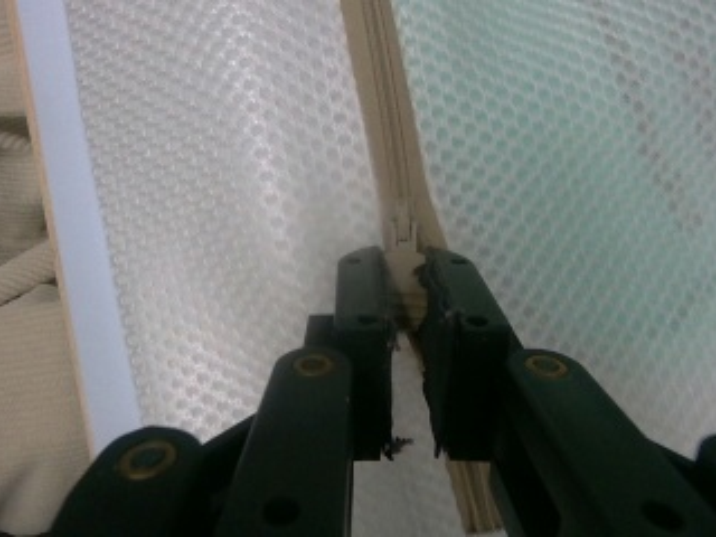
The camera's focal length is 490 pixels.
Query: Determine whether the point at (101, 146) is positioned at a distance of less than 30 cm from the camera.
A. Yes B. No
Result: A.
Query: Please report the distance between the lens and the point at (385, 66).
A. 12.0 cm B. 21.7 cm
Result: A.
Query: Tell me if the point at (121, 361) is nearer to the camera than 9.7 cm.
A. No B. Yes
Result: A.
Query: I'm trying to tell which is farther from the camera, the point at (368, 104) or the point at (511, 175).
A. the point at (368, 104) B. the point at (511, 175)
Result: B.
